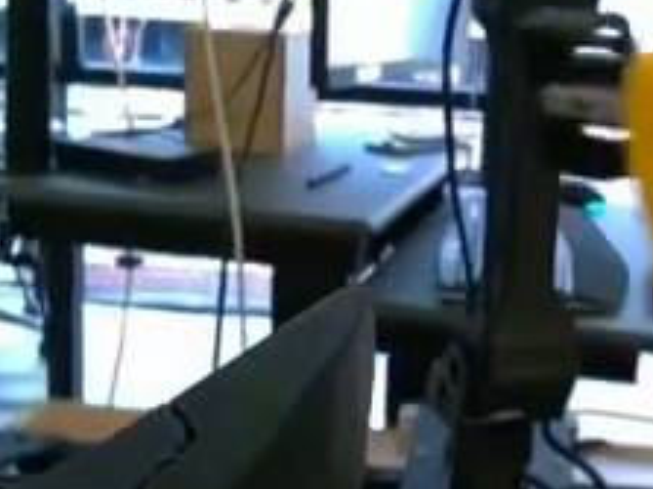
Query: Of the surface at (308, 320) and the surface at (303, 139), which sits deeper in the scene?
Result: the surface at (303, 139)
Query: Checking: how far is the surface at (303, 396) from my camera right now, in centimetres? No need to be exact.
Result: about 8 cm
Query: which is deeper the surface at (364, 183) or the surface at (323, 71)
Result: the surface at (364, 183)
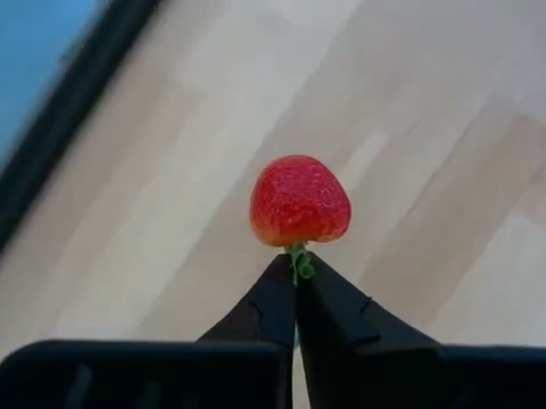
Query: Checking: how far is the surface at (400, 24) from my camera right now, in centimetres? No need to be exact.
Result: about 22 cm
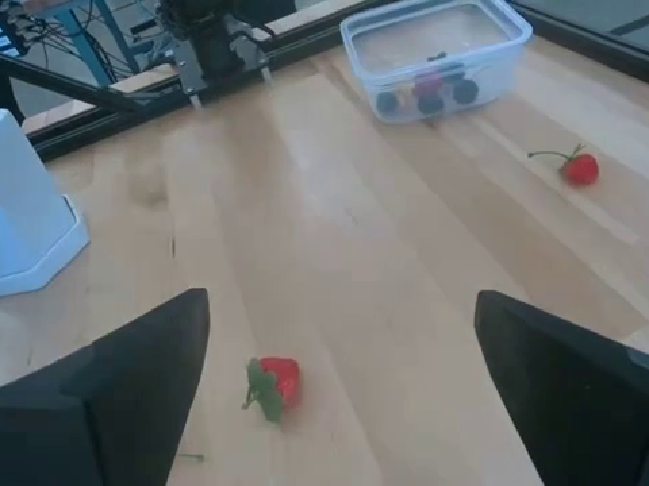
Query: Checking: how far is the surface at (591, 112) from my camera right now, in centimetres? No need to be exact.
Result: about 42 cm
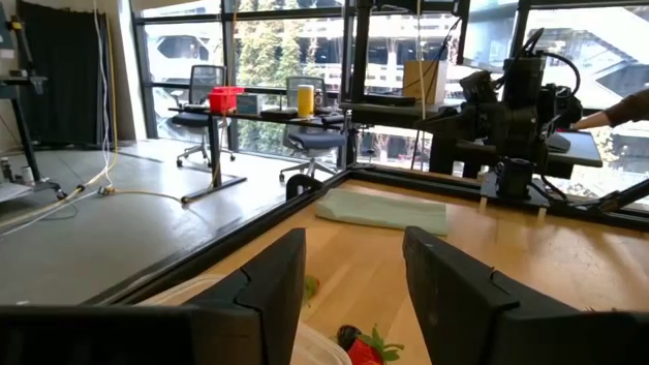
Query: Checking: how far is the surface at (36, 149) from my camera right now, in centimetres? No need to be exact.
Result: about 401 cm
